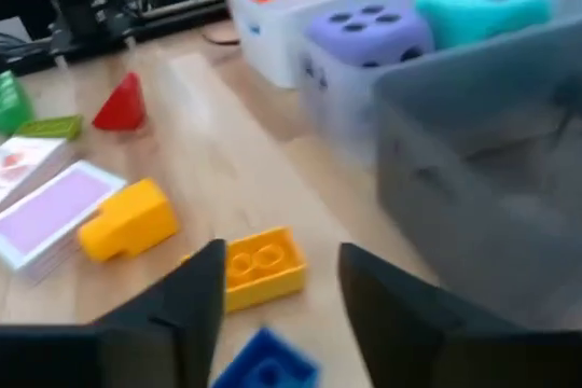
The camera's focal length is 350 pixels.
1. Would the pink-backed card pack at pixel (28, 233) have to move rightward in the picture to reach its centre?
yes
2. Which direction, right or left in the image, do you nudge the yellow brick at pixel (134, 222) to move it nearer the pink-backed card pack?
left
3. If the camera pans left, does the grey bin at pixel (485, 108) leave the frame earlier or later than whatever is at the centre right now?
earlier
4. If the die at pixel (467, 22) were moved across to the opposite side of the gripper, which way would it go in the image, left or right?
left
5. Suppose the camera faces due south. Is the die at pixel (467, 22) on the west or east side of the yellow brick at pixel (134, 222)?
west
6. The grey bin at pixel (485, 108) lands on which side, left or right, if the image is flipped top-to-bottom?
right
